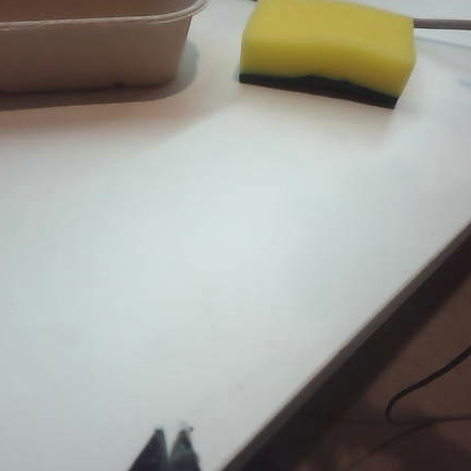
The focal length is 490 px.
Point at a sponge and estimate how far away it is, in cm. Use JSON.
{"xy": [322, 45], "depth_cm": 29.4}
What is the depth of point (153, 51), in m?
0.28
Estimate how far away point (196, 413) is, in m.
0.17
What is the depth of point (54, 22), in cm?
25.1
